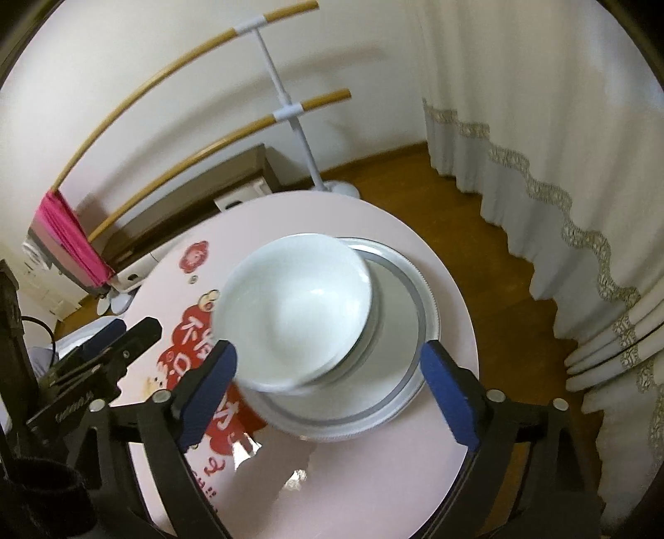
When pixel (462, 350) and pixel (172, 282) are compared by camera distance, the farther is pixel (172, 282).
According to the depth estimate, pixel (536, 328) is 72 centimeters from the camera.
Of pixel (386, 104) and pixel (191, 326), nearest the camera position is pixel (191, 326).
